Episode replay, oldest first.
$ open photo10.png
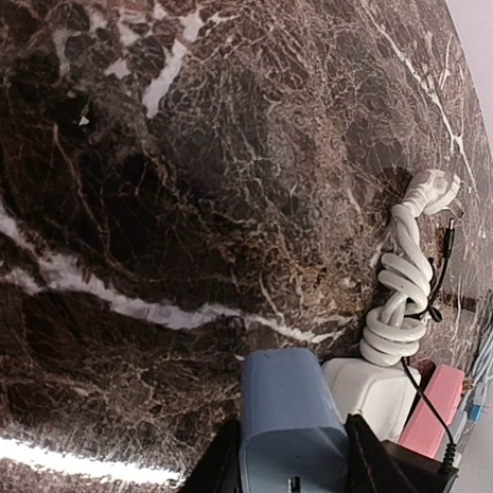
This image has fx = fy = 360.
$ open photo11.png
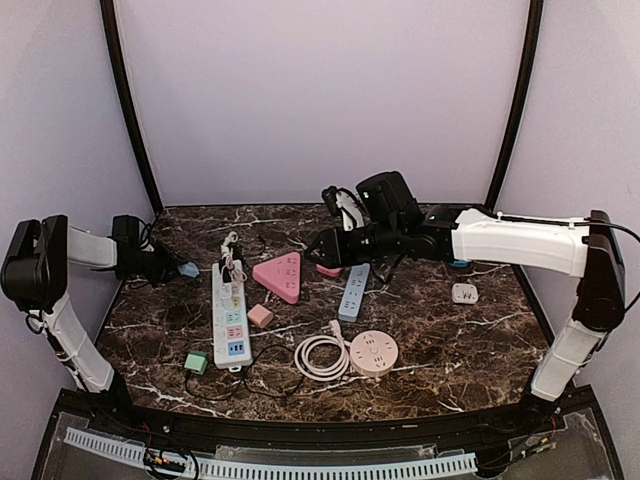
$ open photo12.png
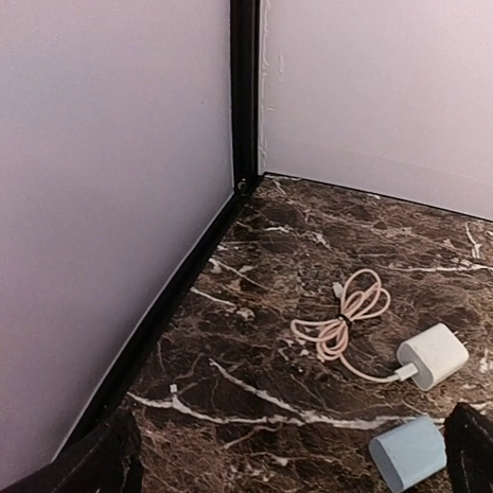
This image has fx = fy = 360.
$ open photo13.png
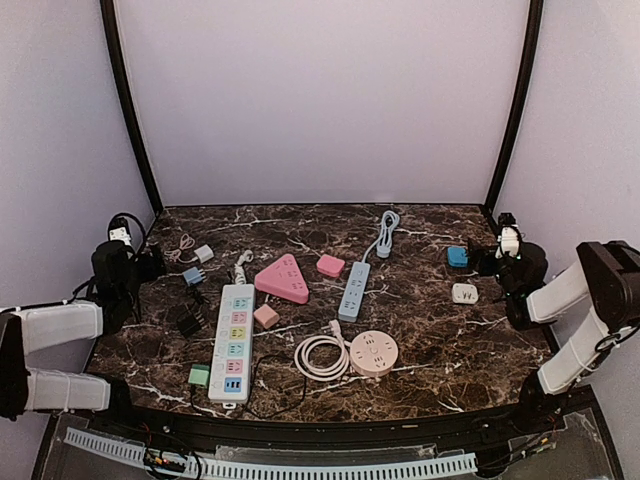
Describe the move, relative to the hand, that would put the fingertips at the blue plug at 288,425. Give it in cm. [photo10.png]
0.2 centimetres to the left / 1.7 centimetres up / 1.0 centimetres back
